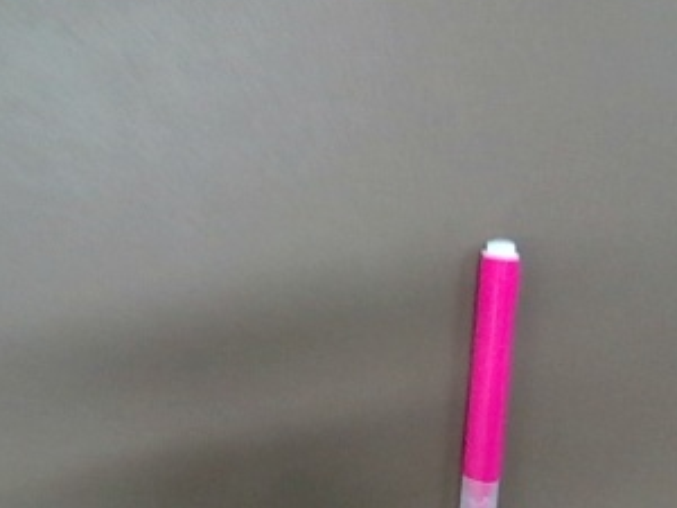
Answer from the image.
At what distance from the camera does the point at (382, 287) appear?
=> 35.2 centimetres
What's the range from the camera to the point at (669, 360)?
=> 37.5 centimetres
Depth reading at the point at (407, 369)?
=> 35.7 centimetres
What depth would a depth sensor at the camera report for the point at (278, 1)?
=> 33.6 centimetres
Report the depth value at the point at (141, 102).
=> 33.1 centimetres
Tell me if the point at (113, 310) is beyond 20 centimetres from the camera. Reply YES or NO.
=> YES
